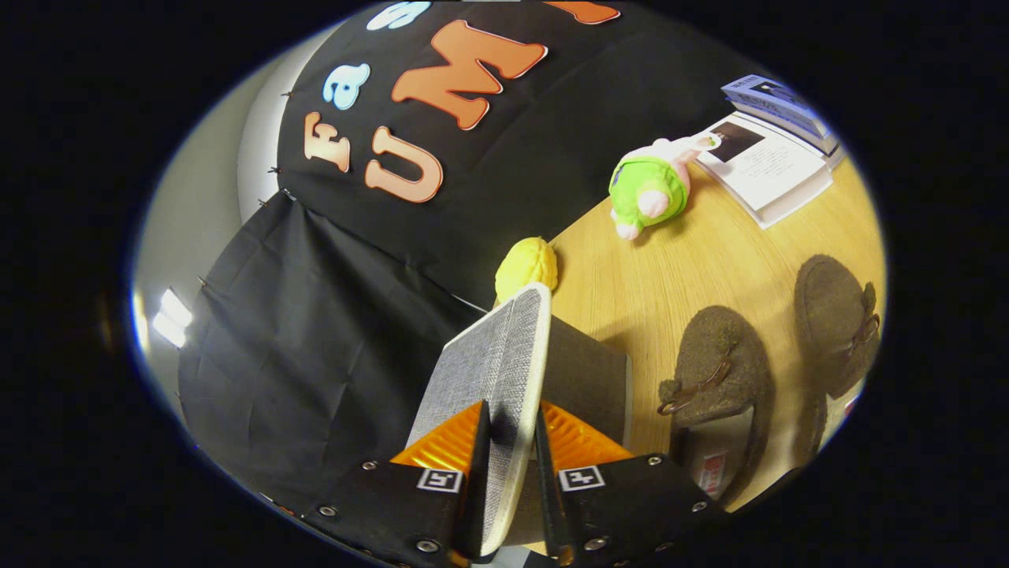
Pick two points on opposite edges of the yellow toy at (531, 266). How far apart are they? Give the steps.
Real size ≈ 14.3 cm
Edges: (495, 278), (557, 259)
Size in pixels = √((557 - 495)² + (278 - 259)²) = 65 px
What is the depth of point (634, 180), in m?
0.283
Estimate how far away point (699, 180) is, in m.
0.300
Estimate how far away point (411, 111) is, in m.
0.516
